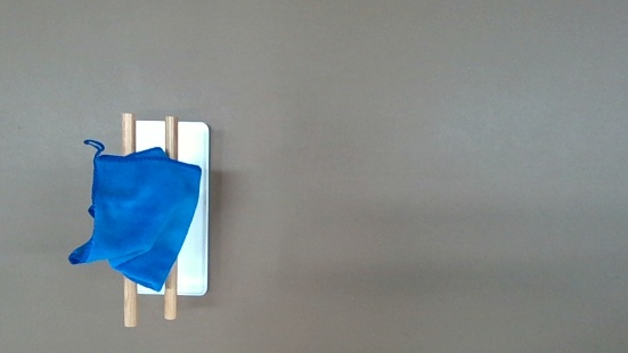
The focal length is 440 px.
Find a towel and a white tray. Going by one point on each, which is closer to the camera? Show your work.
Towel: at (145, 193), depth ≈ 45.9 cm
White tray: at (193, 133), depth ≈ 59.4 cm
Compare the depths: 45.9 < 59.4
Answer: towel
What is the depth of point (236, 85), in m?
0.60
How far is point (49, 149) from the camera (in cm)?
61.0
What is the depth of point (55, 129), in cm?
60.6
